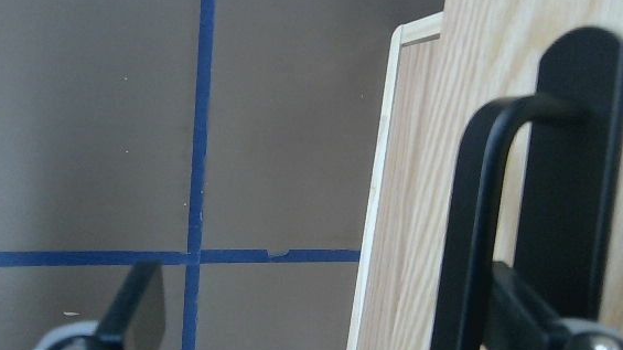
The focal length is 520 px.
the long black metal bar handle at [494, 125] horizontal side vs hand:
Right
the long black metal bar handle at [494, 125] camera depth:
0.133 m
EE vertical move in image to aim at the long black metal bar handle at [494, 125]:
Up
